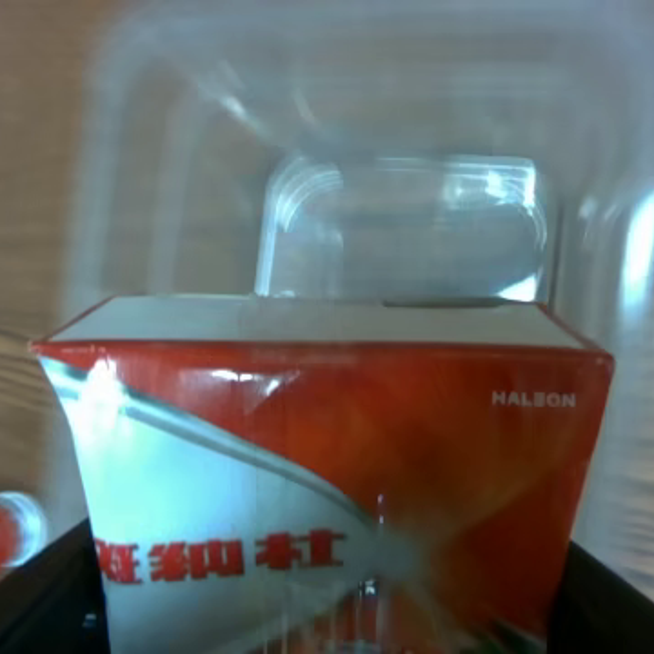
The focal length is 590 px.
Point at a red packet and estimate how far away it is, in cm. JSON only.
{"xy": [336, 447], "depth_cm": 6.3}
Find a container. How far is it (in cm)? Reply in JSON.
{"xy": [353, 151], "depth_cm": 24.3}
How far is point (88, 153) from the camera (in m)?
0.29
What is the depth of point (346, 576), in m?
0.07
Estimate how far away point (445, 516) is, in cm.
6.4
